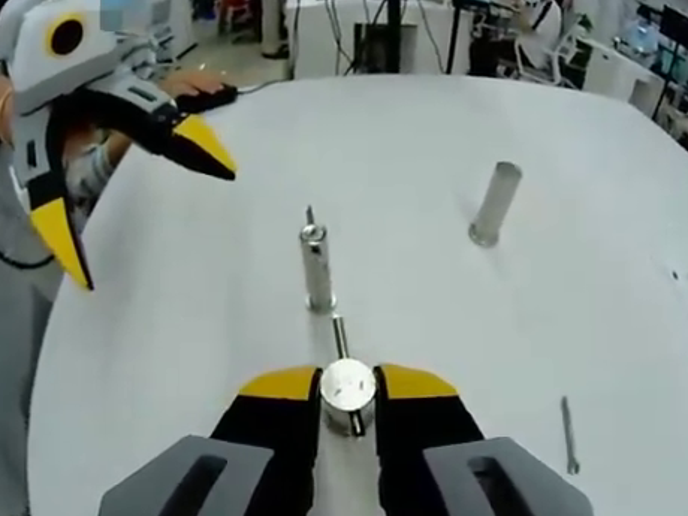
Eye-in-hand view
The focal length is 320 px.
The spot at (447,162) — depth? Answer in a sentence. I'd say 0.296 m.
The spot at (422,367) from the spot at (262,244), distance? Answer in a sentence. That's roughly 0.139 m.
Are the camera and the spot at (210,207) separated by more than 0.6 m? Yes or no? no
